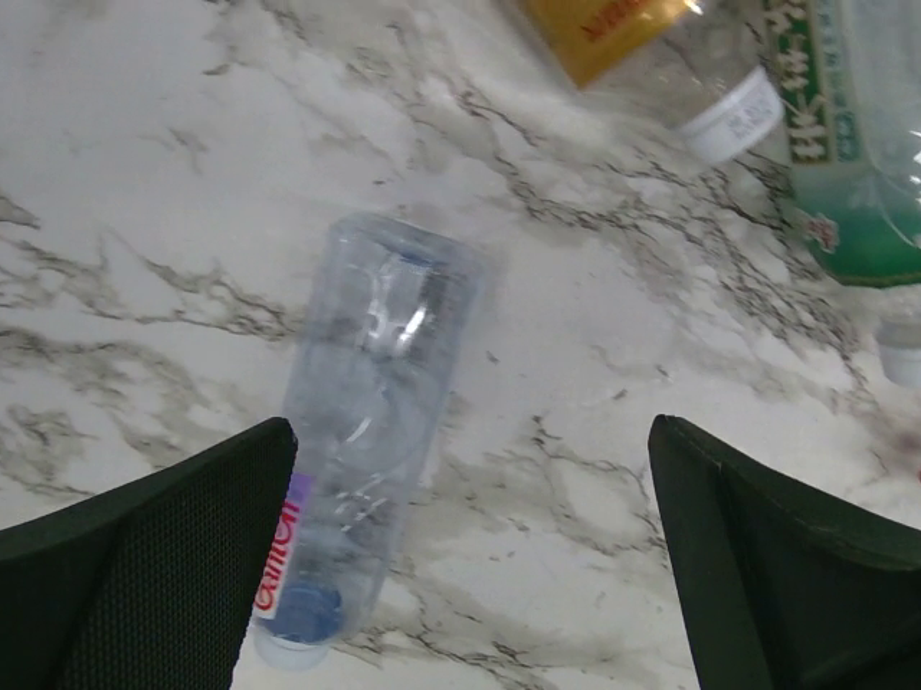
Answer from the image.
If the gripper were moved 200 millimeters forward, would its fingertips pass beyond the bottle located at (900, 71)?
yes

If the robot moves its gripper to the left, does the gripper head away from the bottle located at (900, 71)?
yes

